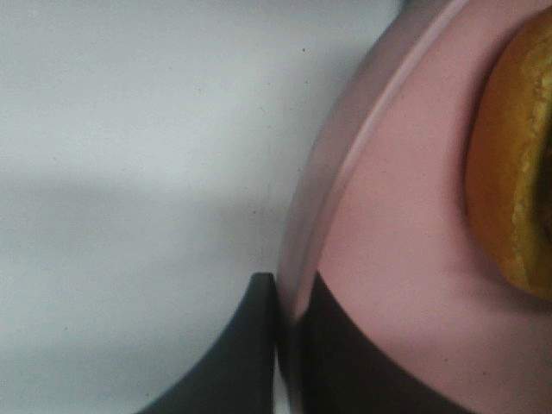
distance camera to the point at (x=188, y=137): 184 millimetres
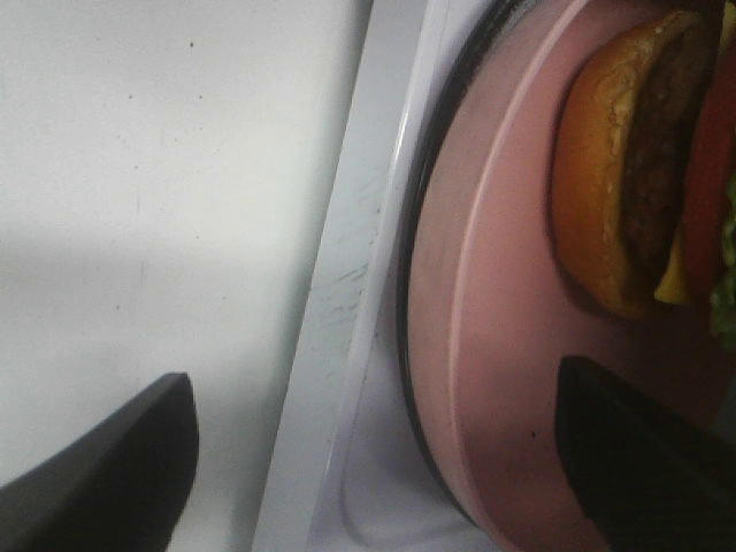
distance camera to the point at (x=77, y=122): 160 millimetres
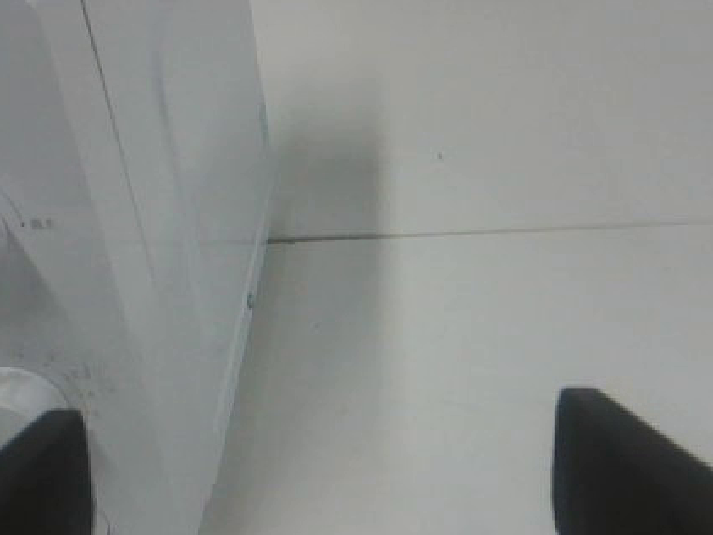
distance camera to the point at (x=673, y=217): 528 millimetres
